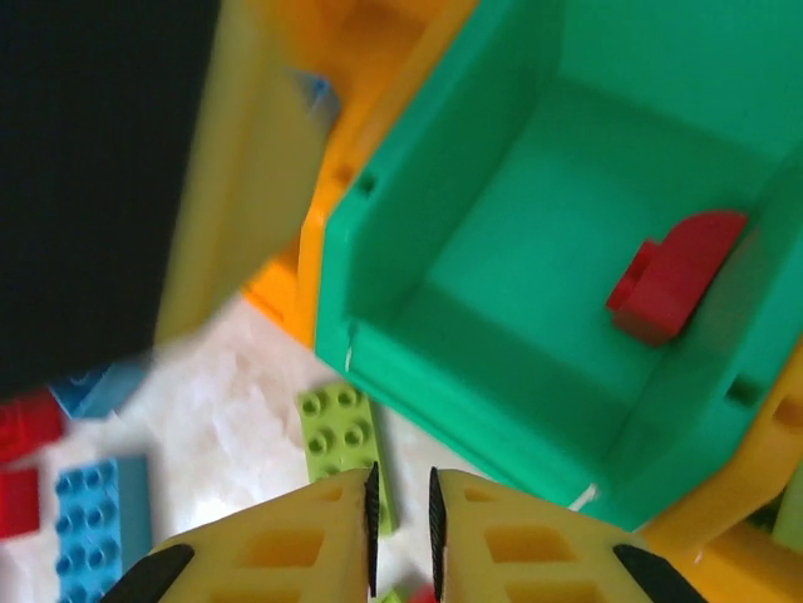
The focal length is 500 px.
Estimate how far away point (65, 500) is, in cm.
21.7
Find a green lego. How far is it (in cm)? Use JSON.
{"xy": [339, 434], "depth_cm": 20.5}
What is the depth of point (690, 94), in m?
0.20
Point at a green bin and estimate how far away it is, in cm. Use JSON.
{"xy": [502, 339], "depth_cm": 20.5}
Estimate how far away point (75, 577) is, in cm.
20.9
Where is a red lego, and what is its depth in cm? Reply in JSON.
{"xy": [671, 283], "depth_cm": 16.6}
